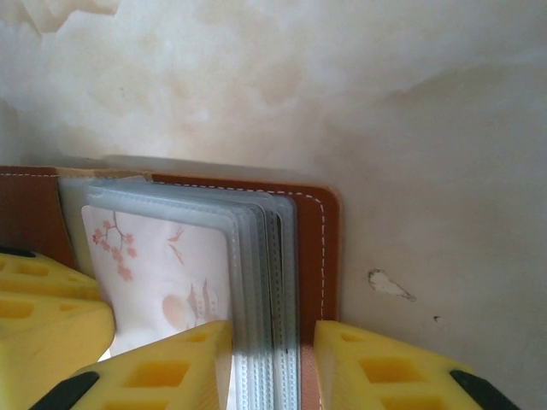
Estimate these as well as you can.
The along-axis distance from the fingertips to the wallet at 37,198 works out to 46 millimeters.
Relative to the end effector, the wallet at 37,198 falls on the left.
